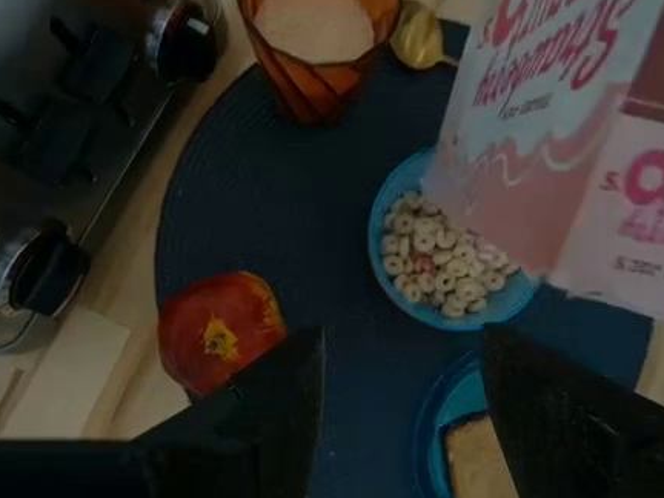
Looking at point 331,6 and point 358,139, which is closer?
point 331,6

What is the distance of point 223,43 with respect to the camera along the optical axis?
1.204 feet

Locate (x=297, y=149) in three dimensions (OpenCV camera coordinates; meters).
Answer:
(-0.025, -0.073, 0.371)

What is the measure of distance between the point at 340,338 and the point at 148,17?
227 millimetres

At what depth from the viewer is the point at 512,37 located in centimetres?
20.8

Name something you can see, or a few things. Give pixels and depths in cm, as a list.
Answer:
- apple [220, 331]: 26.8 cm

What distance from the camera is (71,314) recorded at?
0.339 metres

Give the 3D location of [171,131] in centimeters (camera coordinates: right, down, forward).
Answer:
(-11.3, -8.3, 36.4)

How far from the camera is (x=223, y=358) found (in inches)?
10.53

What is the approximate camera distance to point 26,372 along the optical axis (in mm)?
330

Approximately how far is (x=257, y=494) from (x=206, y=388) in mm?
223

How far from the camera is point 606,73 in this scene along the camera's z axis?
113 mm

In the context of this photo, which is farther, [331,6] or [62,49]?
[331,6]

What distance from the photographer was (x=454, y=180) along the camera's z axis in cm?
22.5

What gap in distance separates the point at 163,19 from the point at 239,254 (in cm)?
15.2

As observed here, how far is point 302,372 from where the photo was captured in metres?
0.082

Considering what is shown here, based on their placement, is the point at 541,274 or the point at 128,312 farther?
the point at 128,312

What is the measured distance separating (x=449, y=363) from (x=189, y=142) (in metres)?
0.246
